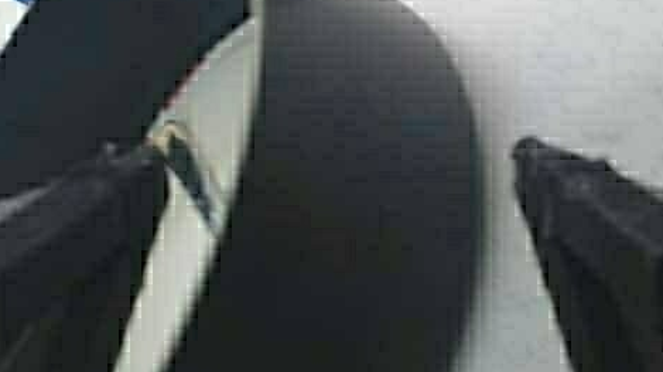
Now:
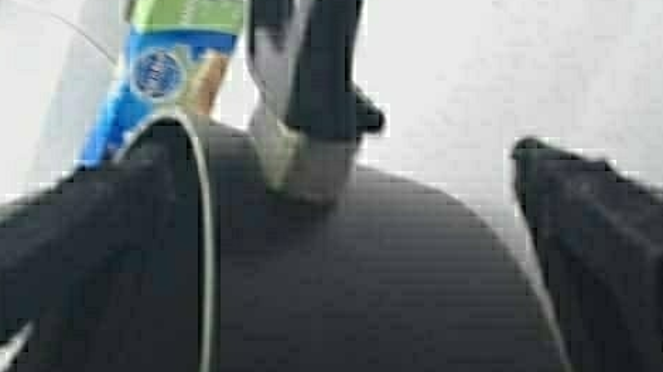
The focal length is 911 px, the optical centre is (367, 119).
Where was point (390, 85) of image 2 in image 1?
out of view
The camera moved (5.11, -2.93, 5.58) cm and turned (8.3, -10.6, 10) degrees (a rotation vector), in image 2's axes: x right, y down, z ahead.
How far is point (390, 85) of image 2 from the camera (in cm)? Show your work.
In image 1: out of view, so can't triangulate
Estimated depth ~ 42.5 cm
